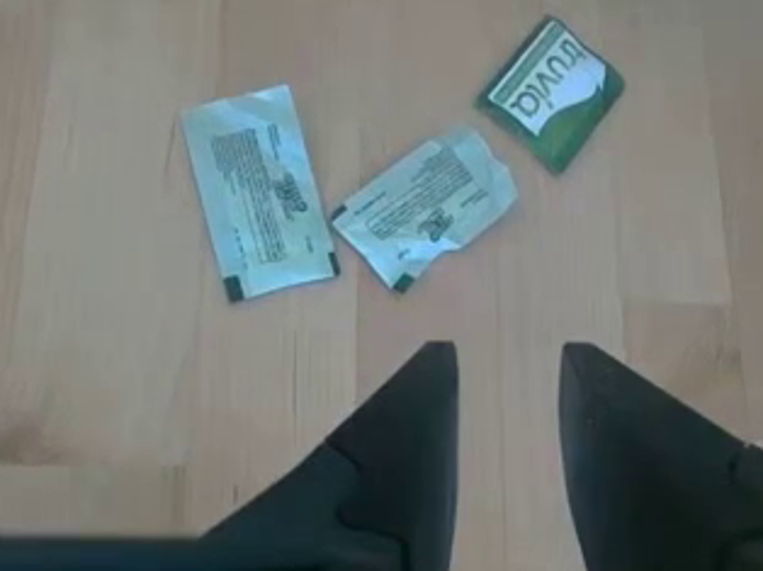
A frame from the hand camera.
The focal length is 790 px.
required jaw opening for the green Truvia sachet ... 3.9 centimetres
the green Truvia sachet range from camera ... 28.3 centimetres
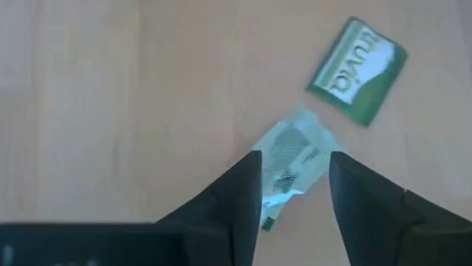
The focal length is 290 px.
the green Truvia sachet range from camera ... 16.2 centimetres
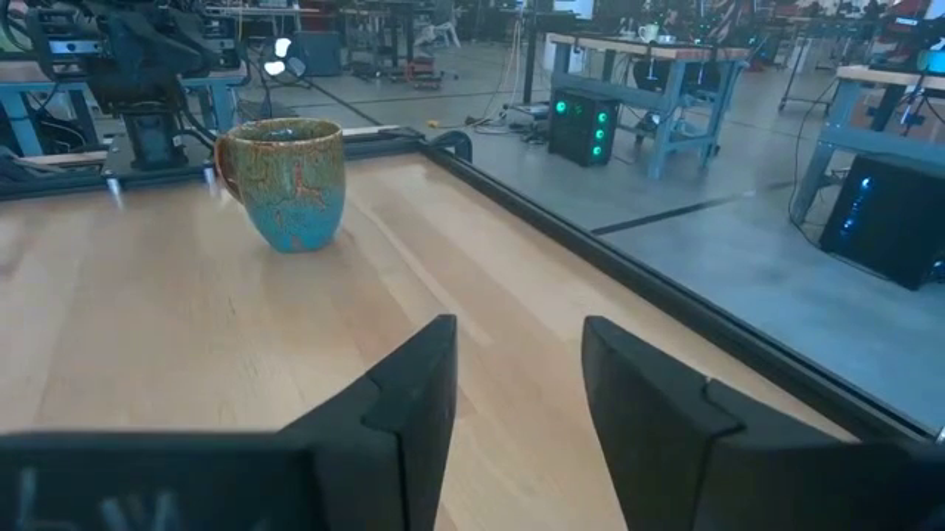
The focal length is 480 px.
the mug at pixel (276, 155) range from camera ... 40.8 centimetres
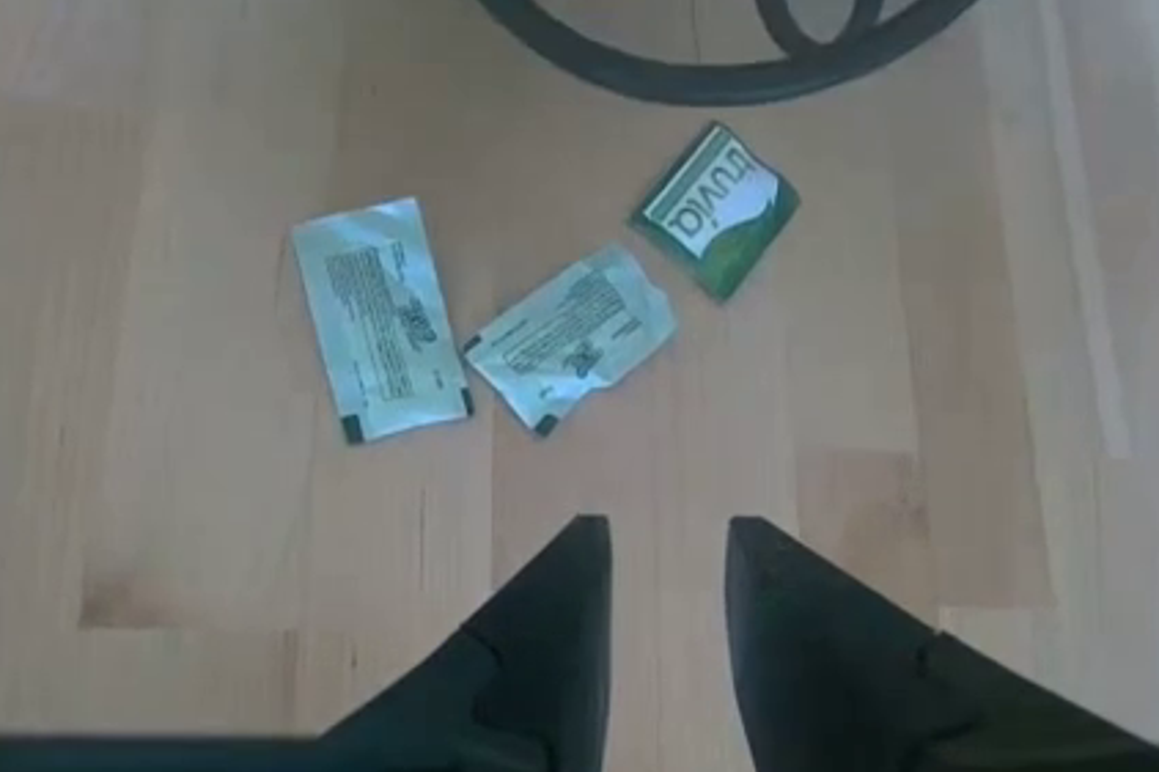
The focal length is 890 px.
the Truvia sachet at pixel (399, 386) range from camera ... 23.3 centimetres
